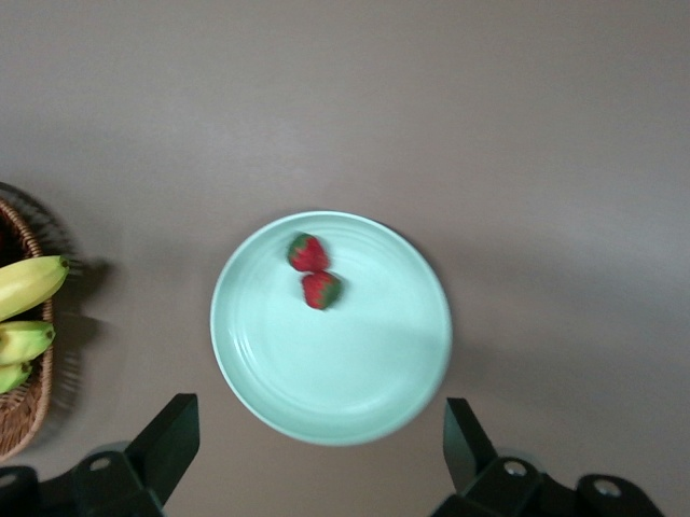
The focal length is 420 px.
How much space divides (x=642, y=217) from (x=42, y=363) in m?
0.52

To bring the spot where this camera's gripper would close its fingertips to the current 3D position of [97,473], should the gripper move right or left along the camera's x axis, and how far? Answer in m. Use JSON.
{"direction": "left", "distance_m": 0.050}

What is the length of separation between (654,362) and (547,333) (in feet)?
0.29

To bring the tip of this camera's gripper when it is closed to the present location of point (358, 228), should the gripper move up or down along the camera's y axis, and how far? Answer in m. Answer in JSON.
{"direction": "up", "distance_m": 0.090}

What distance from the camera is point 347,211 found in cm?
35.2

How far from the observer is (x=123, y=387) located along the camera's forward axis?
401 millimetres

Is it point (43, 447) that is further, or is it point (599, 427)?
point (43, 447)

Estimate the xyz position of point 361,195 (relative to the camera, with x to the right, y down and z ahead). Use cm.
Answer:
(1.1, -5.7, 34.9)

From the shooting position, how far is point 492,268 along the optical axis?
34.5 cm

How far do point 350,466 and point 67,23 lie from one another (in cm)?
46.6

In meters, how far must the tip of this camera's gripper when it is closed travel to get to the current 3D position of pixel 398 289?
0.20

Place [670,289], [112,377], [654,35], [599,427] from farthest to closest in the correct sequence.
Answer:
[112,377] → [599,427] → [670,289] → [654,35]

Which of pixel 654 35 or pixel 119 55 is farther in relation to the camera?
pixel 119 55

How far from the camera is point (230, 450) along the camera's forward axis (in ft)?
1.30

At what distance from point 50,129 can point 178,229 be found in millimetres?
148

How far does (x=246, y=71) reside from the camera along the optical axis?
0.35 metres

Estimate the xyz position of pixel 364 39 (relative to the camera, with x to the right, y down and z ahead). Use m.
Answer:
(0.013, -0.179, 0.332)

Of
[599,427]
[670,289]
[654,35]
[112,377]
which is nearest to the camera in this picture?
[654,35]

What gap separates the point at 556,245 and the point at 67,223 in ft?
1.42

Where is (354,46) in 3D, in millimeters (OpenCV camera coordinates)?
(5, -174, 333)

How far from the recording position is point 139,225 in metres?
0.38

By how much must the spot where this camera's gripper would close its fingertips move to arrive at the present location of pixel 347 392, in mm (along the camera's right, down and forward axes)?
(10, 51, 201)

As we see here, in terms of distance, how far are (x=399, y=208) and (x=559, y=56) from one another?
0.17 metres

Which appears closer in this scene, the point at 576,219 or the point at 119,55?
the point at 576,219

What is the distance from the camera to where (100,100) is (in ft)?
1.20

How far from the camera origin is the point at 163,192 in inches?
14.54

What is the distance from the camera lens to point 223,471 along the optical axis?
1.317 feet
